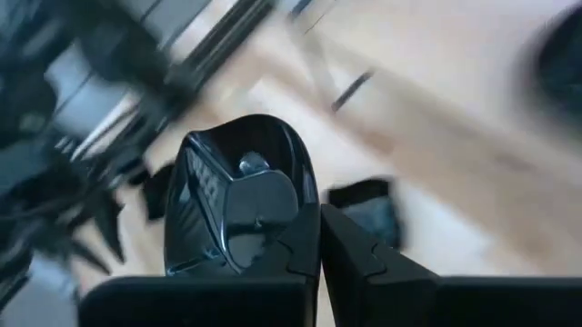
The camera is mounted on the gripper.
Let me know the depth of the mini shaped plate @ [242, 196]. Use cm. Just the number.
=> 13.1
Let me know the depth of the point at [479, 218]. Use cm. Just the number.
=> 32.3
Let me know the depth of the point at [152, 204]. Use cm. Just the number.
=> 48.0
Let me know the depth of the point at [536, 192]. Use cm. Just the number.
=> 31.1
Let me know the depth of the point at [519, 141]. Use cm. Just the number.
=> 33.4
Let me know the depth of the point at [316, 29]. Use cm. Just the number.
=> 51.7
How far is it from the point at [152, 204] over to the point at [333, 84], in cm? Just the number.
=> 35.0
